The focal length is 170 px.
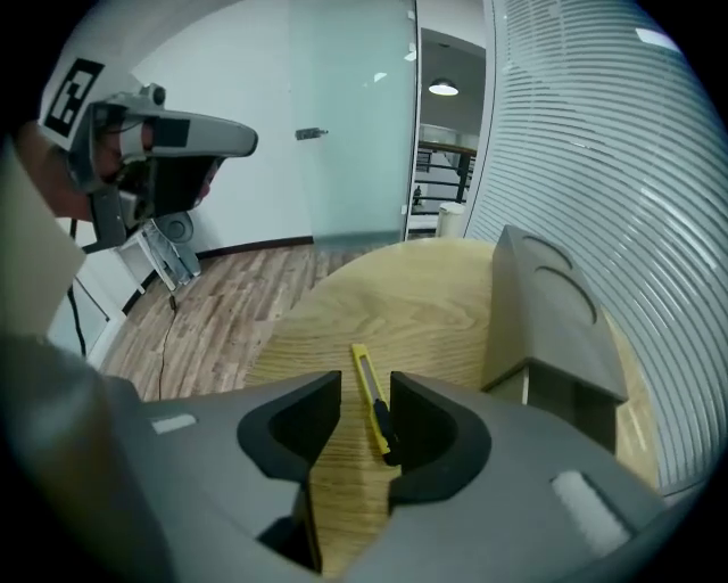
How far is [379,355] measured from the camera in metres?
0.147

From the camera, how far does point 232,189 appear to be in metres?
1.171

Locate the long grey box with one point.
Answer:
[546,313]

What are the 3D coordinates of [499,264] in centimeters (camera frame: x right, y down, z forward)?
(18.3, -3.2, 20.1)

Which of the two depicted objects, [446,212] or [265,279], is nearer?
[265,279]

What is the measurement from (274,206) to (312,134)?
0.706 m

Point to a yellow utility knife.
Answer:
(371, 403)

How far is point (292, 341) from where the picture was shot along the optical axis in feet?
0.522

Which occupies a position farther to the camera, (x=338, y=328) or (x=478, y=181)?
(x=478, y=181)

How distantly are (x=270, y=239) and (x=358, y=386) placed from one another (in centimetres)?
185.0

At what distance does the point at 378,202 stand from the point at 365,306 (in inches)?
58.22

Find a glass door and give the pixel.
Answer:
(354,125)

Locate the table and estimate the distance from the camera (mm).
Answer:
(388, 308), 188 mm

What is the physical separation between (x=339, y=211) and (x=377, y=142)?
64.1 centimetres

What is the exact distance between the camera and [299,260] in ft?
4.954

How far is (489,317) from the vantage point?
0.172 meters

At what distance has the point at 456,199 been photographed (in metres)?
1.727

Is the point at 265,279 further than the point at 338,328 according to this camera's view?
Yes

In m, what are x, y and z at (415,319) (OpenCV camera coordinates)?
(0.052, 0.033, 0.175)

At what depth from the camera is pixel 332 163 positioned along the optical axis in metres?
1.153

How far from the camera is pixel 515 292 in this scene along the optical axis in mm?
123
